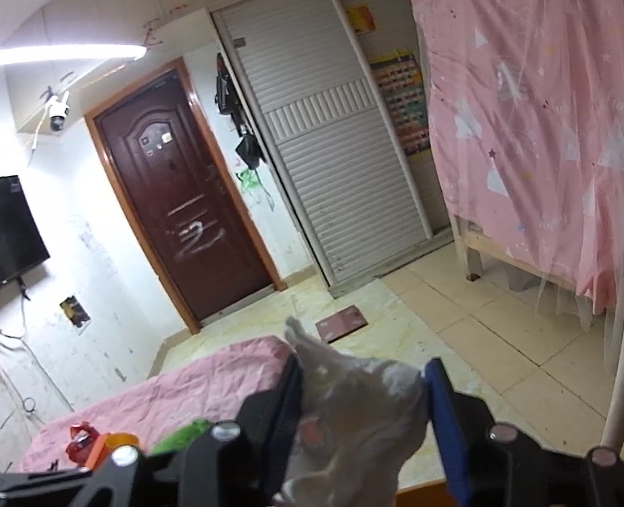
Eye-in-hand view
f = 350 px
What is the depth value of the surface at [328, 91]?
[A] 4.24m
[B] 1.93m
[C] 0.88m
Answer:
B
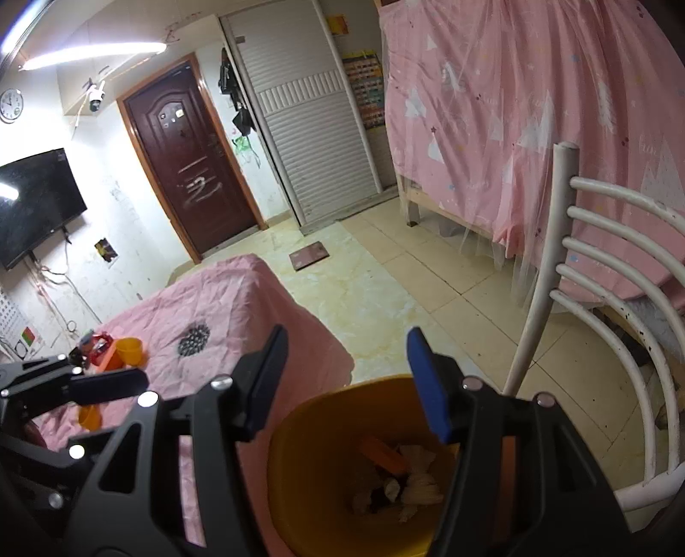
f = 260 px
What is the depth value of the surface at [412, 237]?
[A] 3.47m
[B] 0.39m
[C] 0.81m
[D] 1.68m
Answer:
D
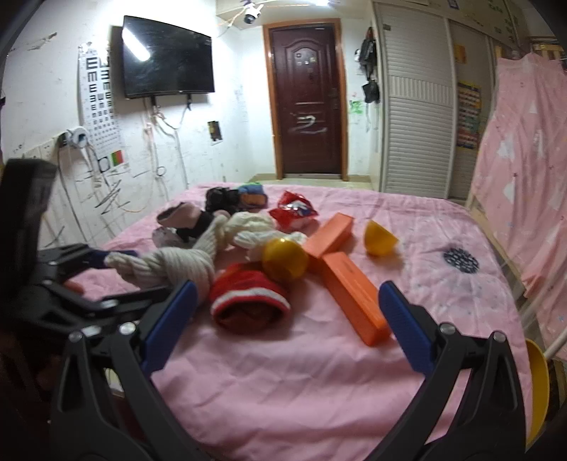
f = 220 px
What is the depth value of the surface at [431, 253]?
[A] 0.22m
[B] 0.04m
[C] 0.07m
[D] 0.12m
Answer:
A
